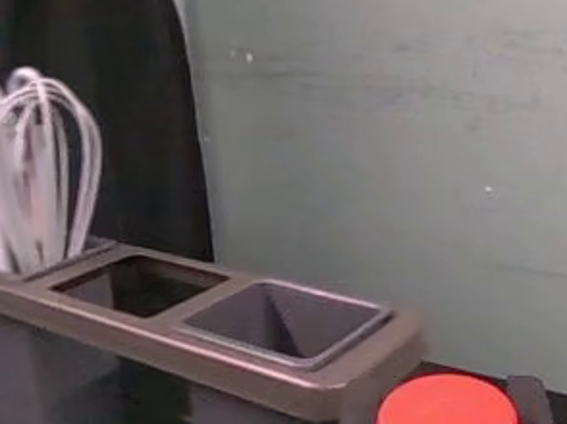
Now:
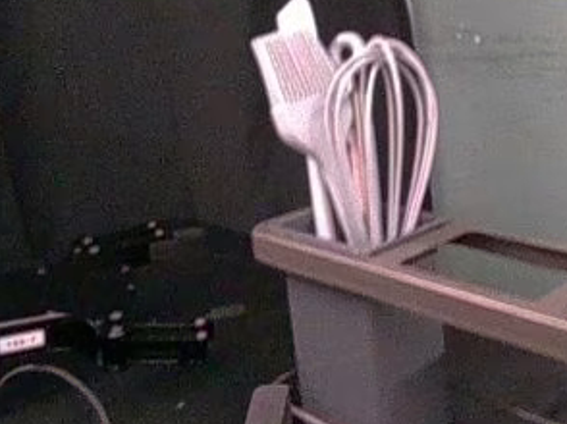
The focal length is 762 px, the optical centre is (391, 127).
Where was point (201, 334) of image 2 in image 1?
out of view
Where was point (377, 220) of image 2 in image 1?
[52, 246]
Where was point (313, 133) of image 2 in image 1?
out of view
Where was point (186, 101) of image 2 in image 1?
out of view
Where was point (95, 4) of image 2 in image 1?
out of view
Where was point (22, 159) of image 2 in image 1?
out of view
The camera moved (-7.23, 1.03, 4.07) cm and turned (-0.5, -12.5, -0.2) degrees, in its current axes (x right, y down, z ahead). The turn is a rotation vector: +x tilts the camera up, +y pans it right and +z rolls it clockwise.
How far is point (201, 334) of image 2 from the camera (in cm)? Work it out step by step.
In image 1: out of view, so can't triangulate
Depth ≈ 39.0 cm
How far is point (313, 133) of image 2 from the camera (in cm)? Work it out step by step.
In image 1: out of view, so can't triangulate
Depth ≈ 31.7 cm
